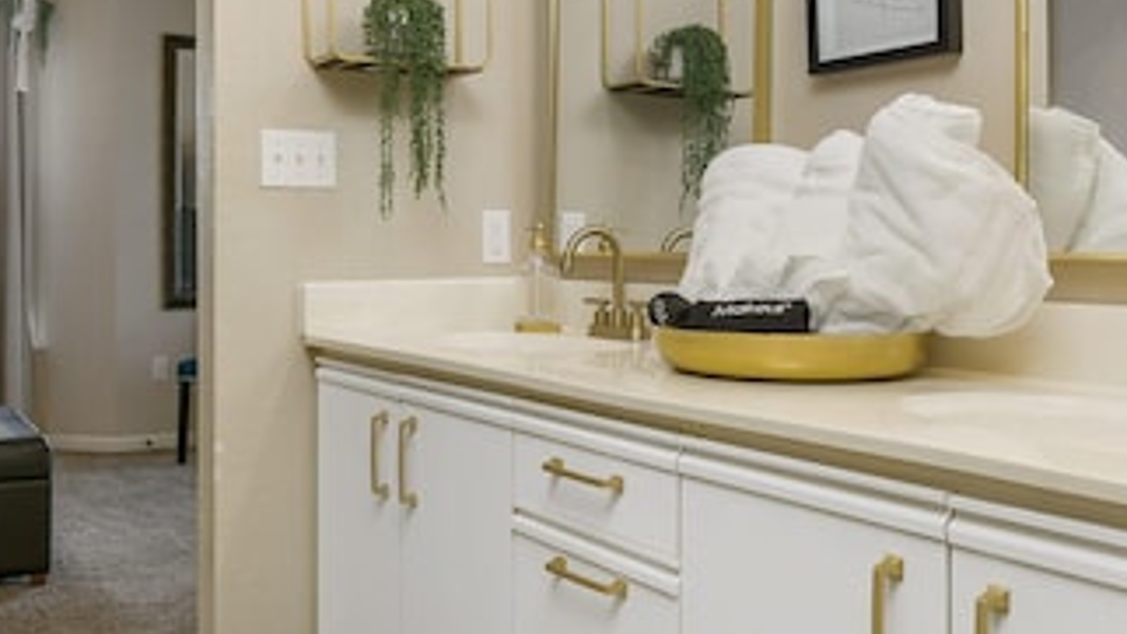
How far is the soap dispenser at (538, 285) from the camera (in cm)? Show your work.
Opposite edges: (538, 224), (538, 333)
Actual size ≈ 24.4 cm
Size in pixels = 333 - 224 = 109 px
Focal length ≈ 1160 px
Depth = focal length * actual size / size in pixels = 1160 * 24.4 / 109 = 259.7 cm
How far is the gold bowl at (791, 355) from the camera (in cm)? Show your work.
Opposite edges: (659, 355), (927, 358)
Actual size ≈ 36.6 cm
Size in pixels = sqrt((927 - 659)^2 + (358 - 355)^2) = 268 px
Depth = focal length * actual size / size in pixels = 1160 * 36.6 / 268 = 158.4 cm
